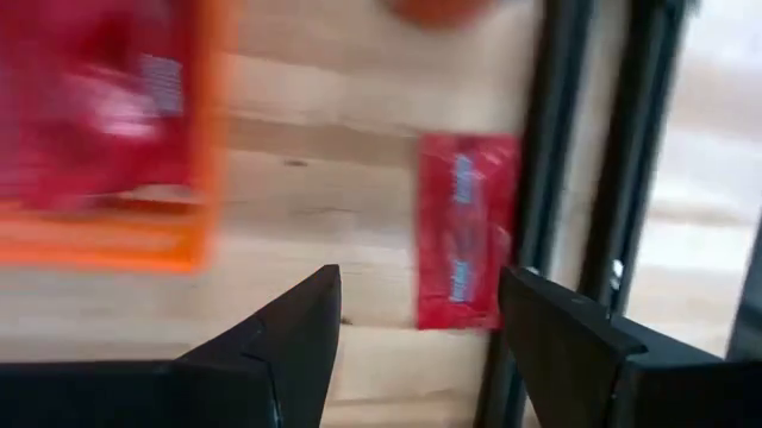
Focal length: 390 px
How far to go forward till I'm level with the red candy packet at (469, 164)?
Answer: Around 4.4 inches forward.
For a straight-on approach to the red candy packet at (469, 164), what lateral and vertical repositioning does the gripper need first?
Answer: 1.3 inches right and 0.3 inches up, roughly.
